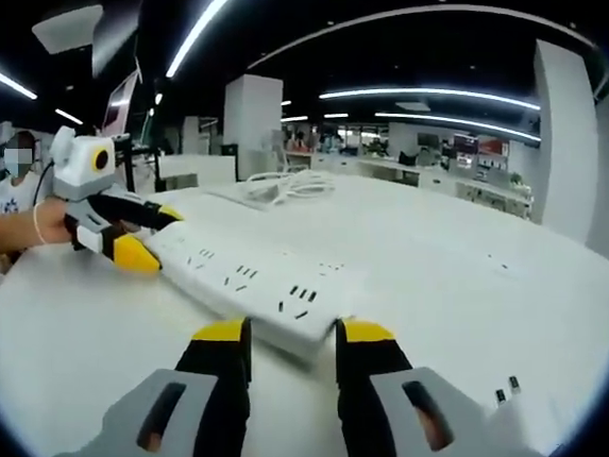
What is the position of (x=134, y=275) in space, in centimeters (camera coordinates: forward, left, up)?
(17.6, 17.0, -4.9)

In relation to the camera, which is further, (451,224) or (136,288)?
(451,224)

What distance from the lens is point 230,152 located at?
434.2cm

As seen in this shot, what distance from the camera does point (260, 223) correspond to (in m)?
0.336

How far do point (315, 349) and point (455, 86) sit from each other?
4.896 meters

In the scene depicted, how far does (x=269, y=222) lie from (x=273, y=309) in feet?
0.747

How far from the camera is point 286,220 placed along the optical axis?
0.354 metres

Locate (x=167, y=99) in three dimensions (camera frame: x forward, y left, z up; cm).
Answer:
(396.6, 323.7, 308.2)

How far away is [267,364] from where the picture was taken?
0.112 m

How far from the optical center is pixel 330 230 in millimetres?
324

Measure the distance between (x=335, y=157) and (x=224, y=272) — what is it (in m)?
2.910

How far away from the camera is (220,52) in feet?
9.905

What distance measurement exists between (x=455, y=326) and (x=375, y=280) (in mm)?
90

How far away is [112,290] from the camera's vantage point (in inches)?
5.77

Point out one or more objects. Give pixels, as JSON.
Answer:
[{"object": "white charger", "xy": [507, 405]}]

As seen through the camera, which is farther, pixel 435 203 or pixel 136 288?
pixel 435 203

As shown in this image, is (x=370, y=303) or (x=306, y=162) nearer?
(x=370, y=303)

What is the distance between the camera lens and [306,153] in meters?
3.285
